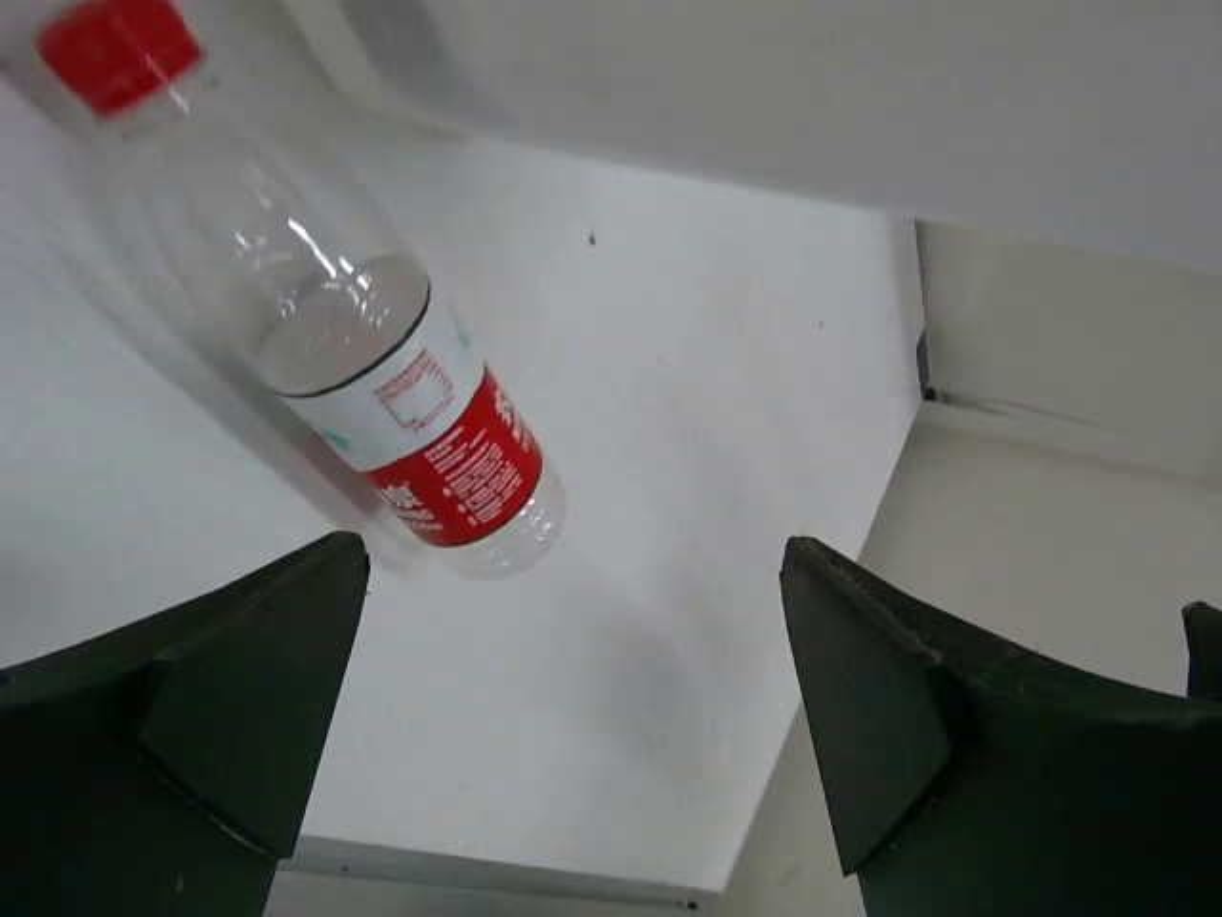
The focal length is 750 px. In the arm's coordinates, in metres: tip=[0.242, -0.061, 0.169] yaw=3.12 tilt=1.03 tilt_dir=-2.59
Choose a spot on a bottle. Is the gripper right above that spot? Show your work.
Bottle: pixel (270, 234)
Going straight down, the gripper lands at: (170, 404)
Error right in the picture: about 0.020 m
Error up in the picture: about 0.052 m
Picture right, in the arm's axes = (cos(yaw), sin(yaw)) = (cos(3.12), sin(3.12)) = (-1.000, 0.022)
Picture up, in the arm's axes = (-sin(yaw), cos(yaw)) = (-0.022, -1.000)
Move = error right * picture right + error up * picture up = 0.020 * (-1.000, 0.022) + 0.052 * (-0.022, -1.000) = (-0.021, -0.052) m
Target = tip + move = (0.242, -0.061) + (-0.021, -0.052) = (0.221, -0.113) m
Length of the move = sqrt((-0.021)^2 + (-0.052)^2) = 0.056 m
Lined up (within 0.02 m)? 0.056 >= 0.02, so no
